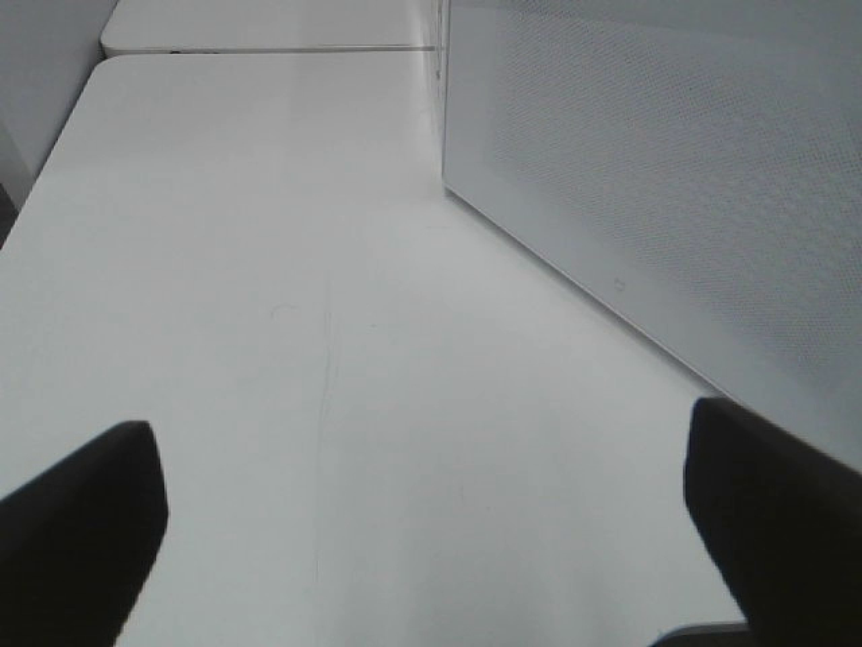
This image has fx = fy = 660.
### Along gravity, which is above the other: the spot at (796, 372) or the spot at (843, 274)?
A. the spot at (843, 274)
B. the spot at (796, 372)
A

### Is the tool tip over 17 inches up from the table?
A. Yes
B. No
B

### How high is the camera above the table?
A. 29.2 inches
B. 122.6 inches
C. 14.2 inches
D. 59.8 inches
C

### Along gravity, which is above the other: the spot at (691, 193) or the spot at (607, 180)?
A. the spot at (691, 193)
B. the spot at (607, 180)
A

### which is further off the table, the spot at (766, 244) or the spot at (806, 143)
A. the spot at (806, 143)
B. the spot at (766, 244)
A

